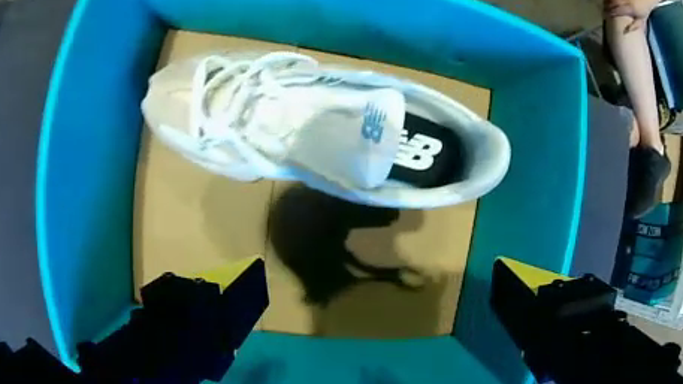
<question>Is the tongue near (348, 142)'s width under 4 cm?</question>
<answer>No</answer>
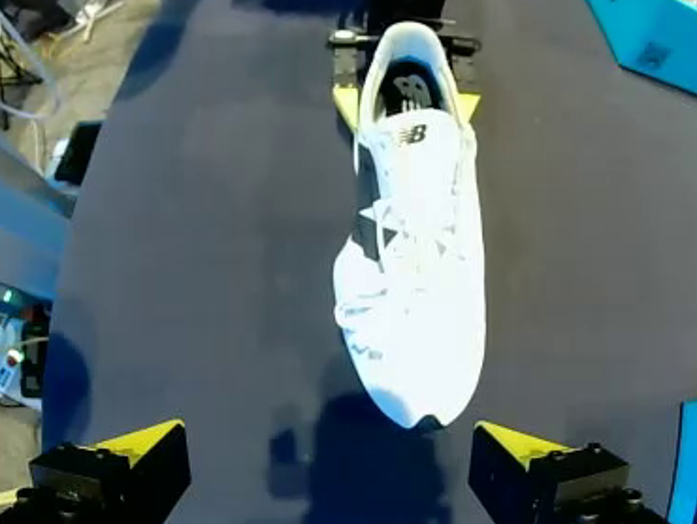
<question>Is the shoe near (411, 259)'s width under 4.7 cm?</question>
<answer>No</answer>
